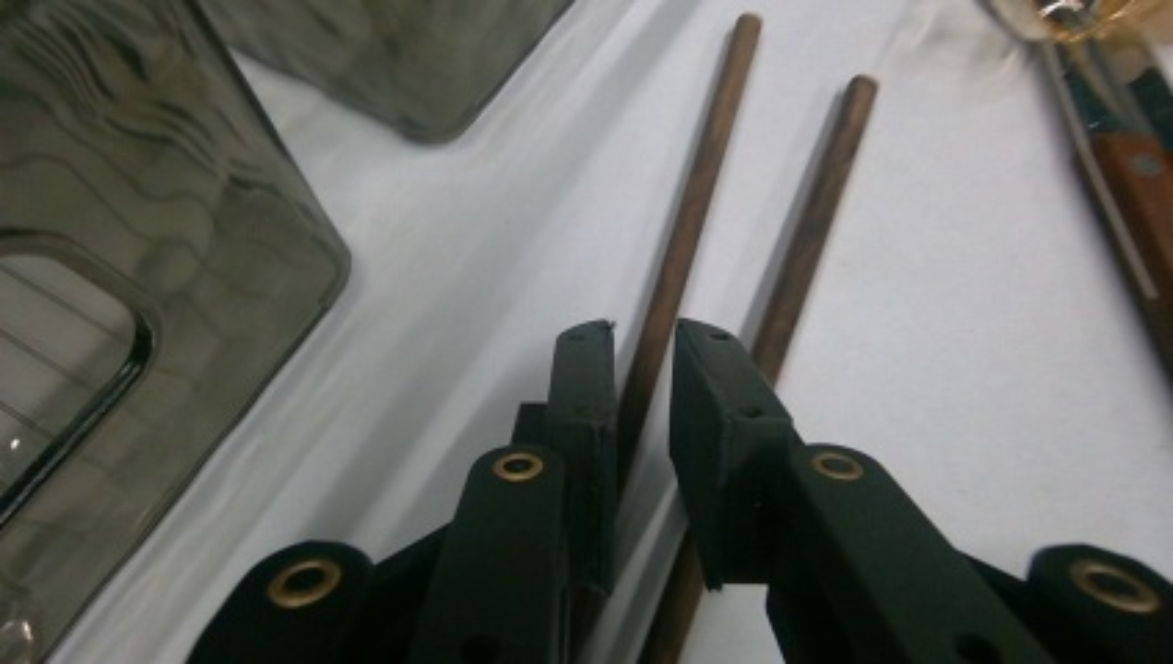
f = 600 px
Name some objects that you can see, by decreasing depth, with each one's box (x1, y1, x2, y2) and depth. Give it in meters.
1. gray transparent plastic container: [205, 0, 570, 141], 0.122 m
2. gray transparent plastic container: [0, 0, 349, 661], 0.081 m

